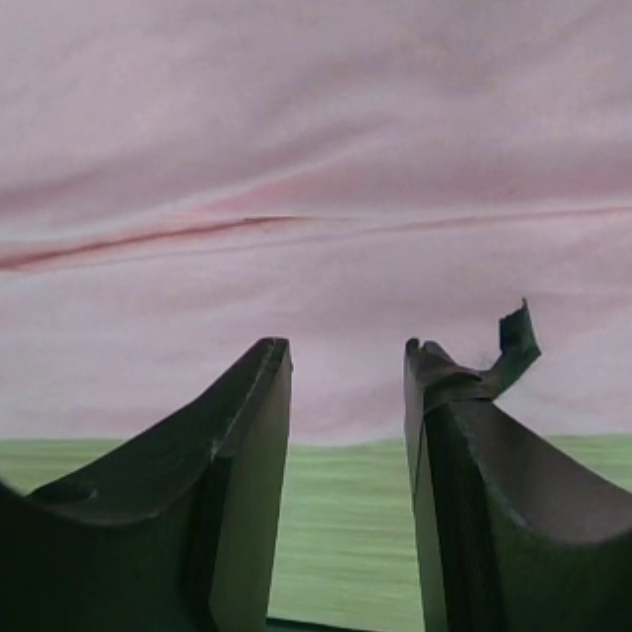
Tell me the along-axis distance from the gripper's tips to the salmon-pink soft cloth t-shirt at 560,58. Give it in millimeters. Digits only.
99
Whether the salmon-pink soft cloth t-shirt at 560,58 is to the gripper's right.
yes
